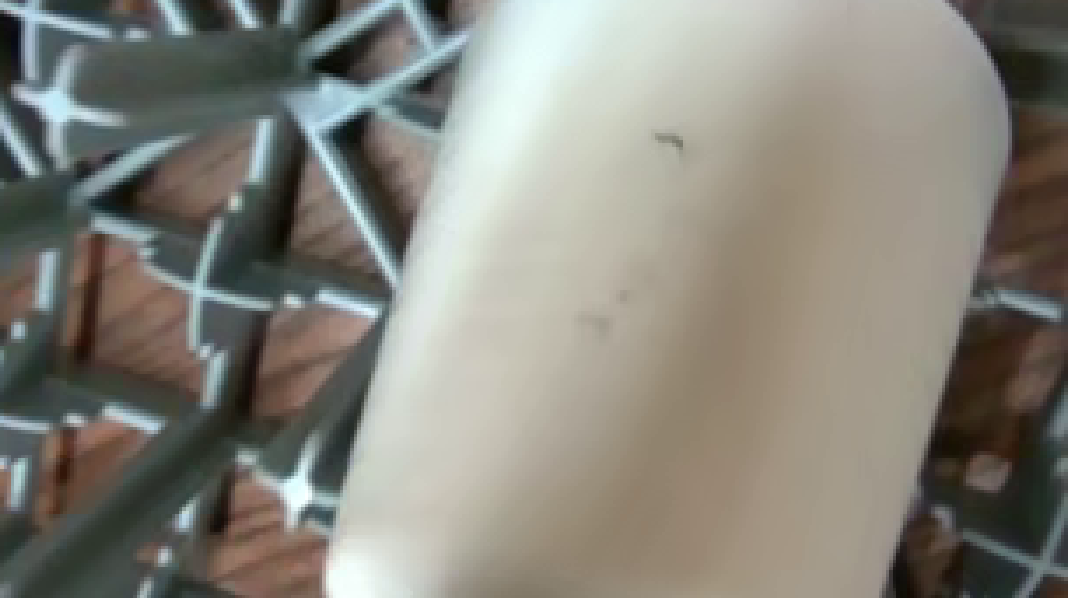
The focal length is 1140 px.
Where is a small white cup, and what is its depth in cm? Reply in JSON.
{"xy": [653, 312], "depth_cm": 11.2}
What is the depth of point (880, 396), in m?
0.117
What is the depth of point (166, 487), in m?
0.207
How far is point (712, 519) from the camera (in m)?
0.107
